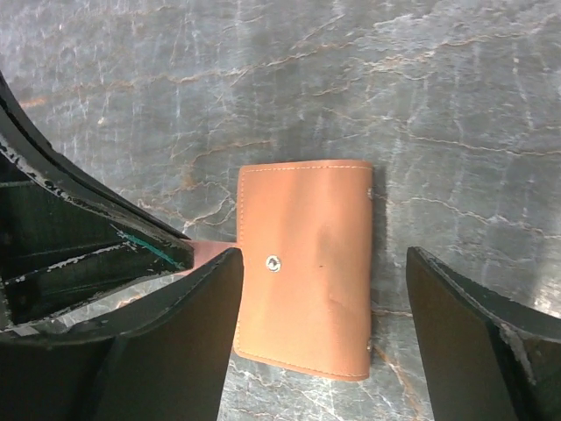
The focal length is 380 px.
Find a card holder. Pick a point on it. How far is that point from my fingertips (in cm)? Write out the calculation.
Where the fingertips would meet: pixel (324, 255), depth ≈ 14.9 cm
Card holder: pixel (308, 263), depth ≈ 18.8 cm
Ahead = object depth - fingertip depth = 18.8 - 14.9 = 3.9 cm
Right of the fingertips ≈ -0.8 cm
Down from the fingertips ≈ 0.8 cm
Total distance = √(ahead² + right² + down²) = √(3.9² + (-0.8)² + 0.8²) = 4.1 cm
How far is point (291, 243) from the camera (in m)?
0.192
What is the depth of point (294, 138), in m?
0.218
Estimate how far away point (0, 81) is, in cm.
14.6
